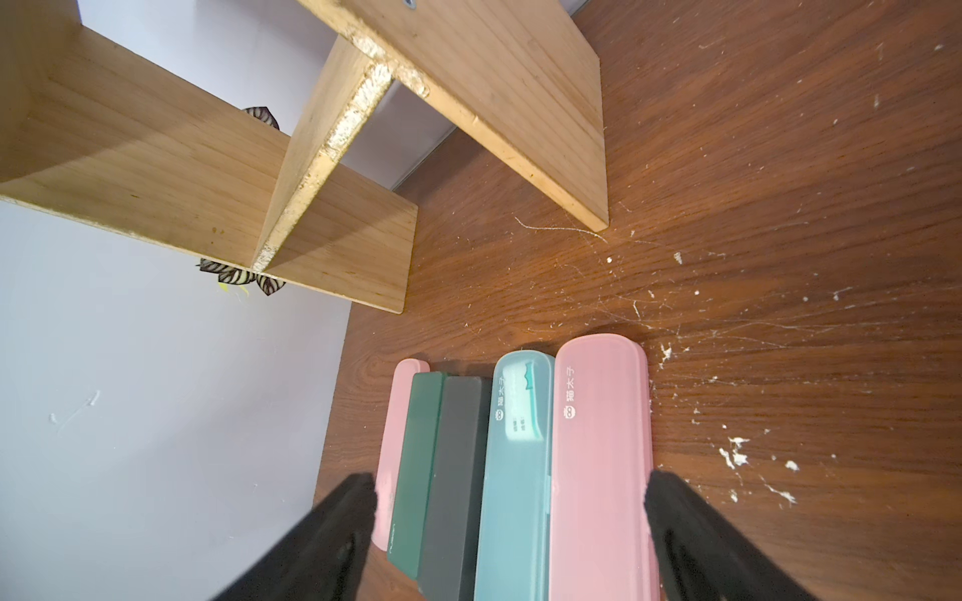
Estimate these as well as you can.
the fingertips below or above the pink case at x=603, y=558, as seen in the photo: above
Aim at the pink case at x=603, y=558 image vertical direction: down
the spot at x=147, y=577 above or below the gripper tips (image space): below
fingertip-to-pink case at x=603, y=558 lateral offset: 6.5 centimeters right
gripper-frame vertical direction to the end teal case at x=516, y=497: down
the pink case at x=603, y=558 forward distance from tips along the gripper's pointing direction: 7.0 centimeters
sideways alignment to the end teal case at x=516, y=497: 1.0 centimeters right
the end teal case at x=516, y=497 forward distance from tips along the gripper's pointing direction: 12.9 centimeters
